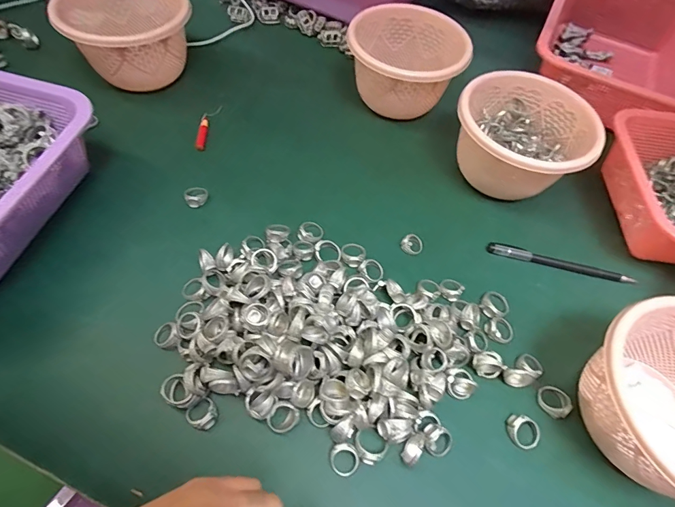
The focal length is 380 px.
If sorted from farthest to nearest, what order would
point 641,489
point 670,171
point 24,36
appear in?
point 24,36 > point 670,171 > point 641,489

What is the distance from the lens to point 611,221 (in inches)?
17.79

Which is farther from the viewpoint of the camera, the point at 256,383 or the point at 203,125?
the point at 203,125

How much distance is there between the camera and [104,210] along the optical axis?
390 mm

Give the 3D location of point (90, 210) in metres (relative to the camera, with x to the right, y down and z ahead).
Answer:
(-0.250, -0.043, 0.386)

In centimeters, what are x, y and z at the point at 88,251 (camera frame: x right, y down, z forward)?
(-23.3, -0.2, 35.9)

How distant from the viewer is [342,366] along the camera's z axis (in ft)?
1.04

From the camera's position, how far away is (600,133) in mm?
398

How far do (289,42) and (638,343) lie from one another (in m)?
0.59

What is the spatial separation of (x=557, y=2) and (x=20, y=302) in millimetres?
757

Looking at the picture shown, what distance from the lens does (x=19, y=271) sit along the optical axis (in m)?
0.34

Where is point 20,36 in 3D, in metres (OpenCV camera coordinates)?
(-0.430, -0.294, 0.520)

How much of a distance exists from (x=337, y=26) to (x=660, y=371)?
60.4 centimetres

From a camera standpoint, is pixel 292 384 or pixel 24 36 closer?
pixel 292 384

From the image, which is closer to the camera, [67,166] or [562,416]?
[562,416]

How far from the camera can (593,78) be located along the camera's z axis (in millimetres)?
574

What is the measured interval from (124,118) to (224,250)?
23.4 cm

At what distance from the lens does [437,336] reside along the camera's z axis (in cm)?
33.7

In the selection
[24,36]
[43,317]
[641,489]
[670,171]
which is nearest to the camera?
[641,489]

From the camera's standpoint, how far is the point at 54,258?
35.1 cm

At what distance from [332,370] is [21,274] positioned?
0.948 feet

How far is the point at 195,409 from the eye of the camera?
30.7 centimetres

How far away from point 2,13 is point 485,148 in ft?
2.38
